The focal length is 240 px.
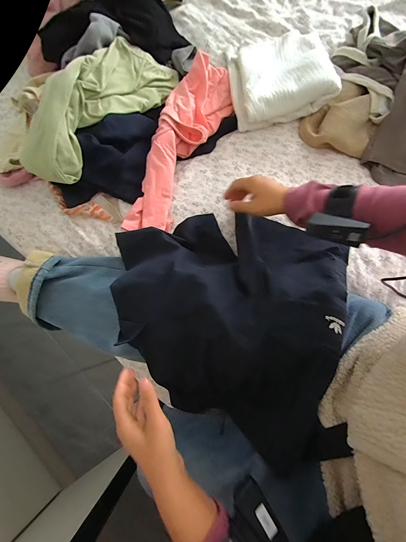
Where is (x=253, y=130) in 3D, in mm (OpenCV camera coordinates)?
(120, -330, 561)

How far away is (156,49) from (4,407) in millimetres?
1176

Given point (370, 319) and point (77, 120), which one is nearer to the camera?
point (370, 319)

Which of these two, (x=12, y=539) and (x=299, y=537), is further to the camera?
(x=12, y=539)

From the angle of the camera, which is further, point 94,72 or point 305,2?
point 305,2

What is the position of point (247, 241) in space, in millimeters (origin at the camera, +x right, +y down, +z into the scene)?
(85, -55, 452)

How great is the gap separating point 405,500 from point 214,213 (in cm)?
46.3

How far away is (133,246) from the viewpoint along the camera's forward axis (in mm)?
450

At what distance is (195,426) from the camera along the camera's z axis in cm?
44.2

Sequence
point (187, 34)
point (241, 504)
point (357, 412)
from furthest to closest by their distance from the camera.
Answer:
point (187, 34) > point (241, 504) > point (357, 412)

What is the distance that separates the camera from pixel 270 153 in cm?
54.3

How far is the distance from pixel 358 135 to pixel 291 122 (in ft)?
0.483

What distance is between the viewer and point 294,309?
364mm

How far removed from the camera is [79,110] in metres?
0.468

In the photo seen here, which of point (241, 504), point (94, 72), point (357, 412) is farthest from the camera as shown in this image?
point (94, 72)

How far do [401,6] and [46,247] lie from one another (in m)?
1.053

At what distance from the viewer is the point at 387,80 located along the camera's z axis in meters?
0.506

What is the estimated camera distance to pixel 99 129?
0.477 meters

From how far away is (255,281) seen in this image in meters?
0.394

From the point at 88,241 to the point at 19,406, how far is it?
0.772m

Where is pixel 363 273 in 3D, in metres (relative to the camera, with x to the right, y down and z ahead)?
(0.319, 0.004, 0.474)

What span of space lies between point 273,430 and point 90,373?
2.604ft

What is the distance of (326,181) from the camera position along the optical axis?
1.751 ft
